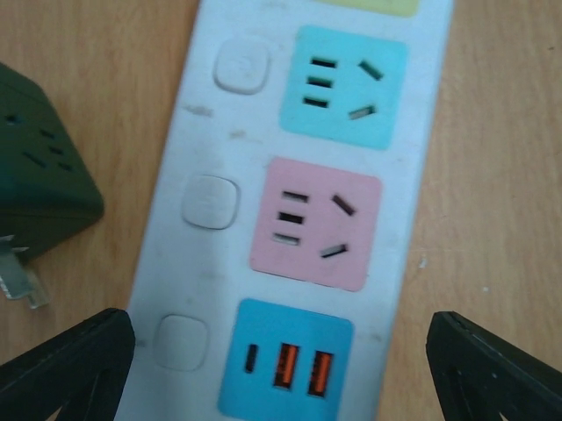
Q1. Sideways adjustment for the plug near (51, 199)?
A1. left 0.066m

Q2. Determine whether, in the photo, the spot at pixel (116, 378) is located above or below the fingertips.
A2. below

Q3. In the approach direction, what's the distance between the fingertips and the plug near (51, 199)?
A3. 0.017m

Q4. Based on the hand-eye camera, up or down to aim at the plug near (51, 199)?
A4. up

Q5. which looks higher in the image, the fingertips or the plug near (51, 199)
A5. the plug near (51, 199)

